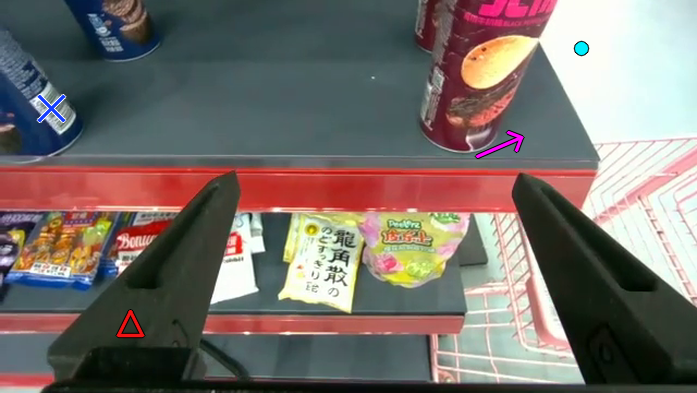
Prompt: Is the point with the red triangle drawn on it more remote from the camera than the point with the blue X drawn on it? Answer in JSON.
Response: {"value": false}

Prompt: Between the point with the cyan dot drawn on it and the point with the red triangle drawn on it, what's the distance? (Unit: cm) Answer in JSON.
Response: {"value_cm": 247.4}

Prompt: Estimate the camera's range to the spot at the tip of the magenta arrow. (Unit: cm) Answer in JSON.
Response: {"value_cm": 29.2}

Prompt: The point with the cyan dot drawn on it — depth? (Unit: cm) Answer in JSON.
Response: {"value_cm": 195.2}

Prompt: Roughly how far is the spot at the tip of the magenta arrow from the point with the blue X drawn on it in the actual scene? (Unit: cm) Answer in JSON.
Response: {"value_cm": 37.5}

